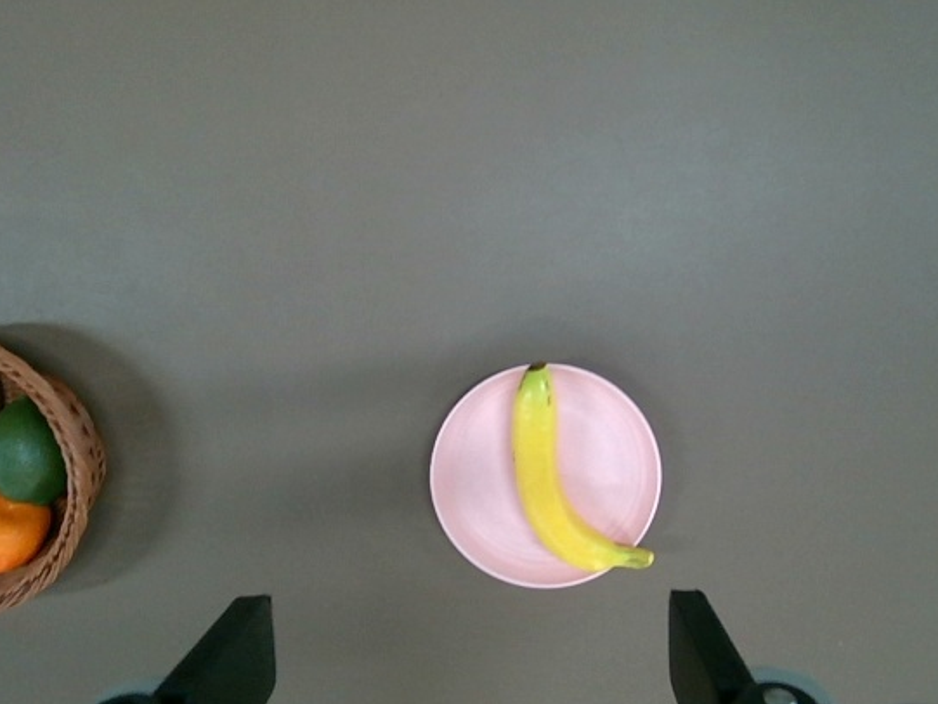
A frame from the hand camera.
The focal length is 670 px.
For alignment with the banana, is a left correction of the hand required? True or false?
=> false
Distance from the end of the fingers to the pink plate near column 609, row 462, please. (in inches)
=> 17.0
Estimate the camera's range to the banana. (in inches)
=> 22.5
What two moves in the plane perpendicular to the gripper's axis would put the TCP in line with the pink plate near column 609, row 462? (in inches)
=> 3.8 right; 3.1 down
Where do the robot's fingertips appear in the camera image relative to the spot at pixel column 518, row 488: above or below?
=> below
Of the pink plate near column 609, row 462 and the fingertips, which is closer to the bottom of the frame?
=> the fingertips
